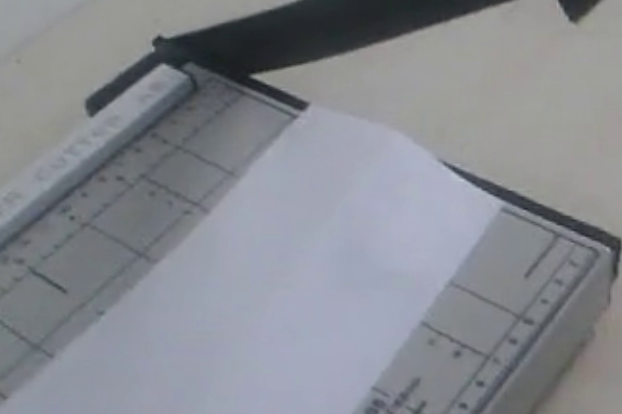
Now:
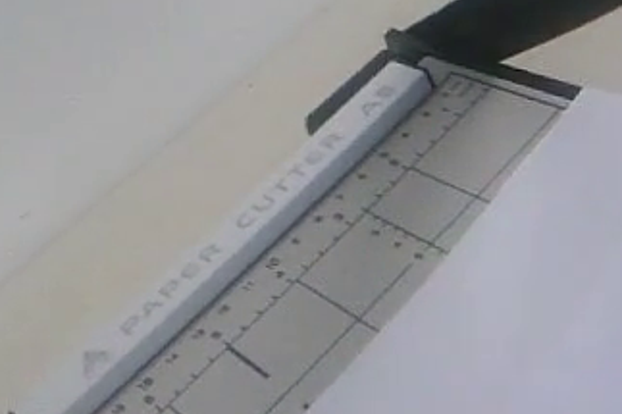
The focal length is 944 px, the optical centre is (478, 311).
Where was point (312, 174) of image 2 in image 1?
[97, 145]
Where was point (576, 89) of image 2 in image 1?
[305, 104]
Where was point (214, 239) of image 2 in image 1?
[15, 188]
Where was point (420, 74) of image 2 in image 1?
[185, 76]
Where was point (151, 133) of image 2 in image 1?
out of view
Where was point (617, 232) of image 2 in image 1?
[330, 205]
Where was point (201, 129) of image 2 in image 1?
out of view
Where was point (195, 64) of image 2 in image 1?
out of view
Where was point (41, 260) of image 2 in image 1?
out of view
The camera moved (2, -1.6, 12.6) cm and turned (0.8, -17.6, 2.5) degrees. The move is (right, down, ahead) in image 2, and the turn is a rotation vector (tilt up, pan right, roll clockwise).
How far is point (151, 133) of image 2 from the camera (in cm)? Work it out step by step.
In image 1: out of view, so can't triangulate
Depth ≈ 44.0 cm
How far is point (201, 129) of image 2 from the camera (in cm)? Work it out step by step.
In image 1: out of view, so can't triangulate
Depth ≈ 43.4 cm
